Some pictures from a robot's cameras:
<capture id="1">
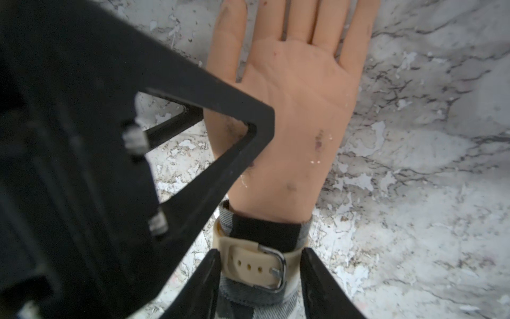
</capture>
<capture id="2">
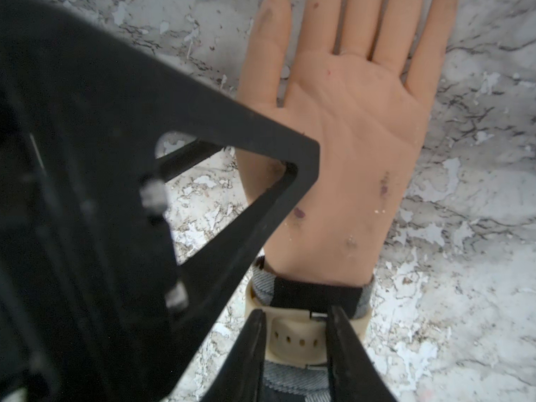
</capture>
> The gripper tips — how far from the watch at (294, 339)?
0.2 in
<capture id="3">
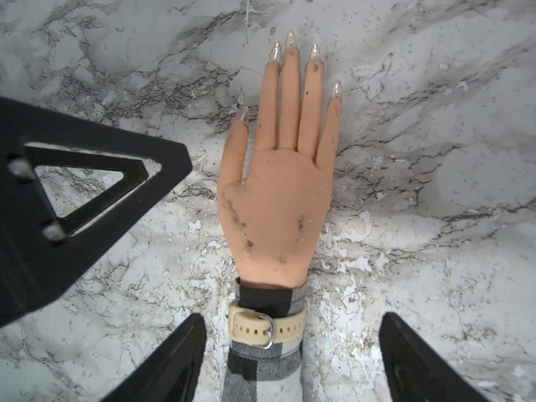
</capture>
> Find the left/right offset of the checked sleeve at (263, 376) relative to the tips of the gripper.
left by 0.6 in
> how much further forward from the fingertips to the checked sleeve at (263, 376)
0.8 in
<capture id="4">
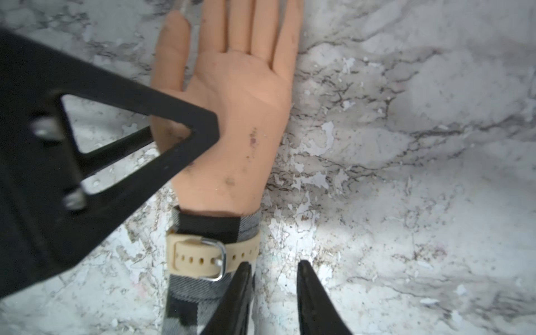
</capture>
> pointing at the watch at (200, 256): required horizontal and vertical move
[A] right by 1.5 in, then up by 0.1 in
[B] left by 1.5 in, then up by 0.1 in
[B] left by 1.5 in, then up by 0.1 in
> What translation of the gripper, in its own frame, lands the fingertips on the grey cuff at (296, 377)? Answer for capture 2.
right by 0.1 in, then down by 0.6 in, then back by 0.4 in
